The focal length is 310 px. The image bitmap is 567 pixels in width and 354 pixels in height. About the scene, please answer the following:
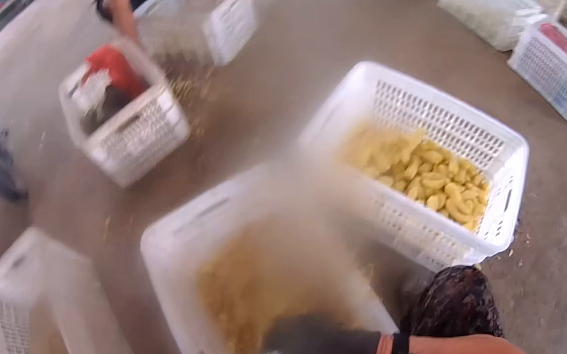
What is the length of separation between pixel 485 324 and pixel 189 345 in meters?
0.502

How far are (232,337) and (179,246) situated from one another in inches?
10.81

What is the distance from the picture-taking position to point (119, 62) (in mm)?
1082

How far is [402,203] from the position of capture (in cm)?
65.1

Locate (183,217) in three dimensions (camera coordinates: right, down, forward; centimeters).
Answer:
(-22.5, 9.0, 65.6)

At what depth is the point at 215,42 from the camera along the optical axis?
1.164 m

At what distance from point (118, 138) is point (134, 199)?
0.222 m

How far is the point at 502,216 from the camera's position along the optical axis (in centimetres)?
56.9

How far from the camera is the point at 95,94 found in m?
1.097

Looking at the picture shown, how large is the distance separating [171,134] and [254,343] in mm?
719

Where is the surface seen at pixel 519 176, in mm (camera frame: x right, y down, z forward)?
(561, -11, 569)

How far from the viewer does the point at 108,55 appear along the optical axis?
1.047 meters

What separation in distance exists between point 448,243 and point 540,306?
18.47 inches

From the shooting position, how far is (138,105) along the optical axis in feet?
2.698

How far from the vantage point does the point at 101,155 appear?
0.833 metres

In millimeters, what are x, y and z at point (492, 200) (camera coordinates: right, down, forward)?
(567, 55, 687)

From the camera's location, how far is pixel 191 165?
3.549 feet
